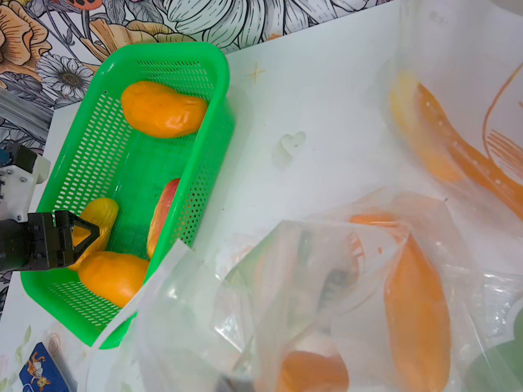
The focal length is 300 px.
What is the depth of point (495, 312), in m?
0.266
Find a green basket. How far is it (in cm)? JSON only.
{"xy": [119, 163], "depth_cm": 52.8}
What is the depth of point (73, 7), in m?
0.451
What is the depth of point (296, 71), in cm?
42.7
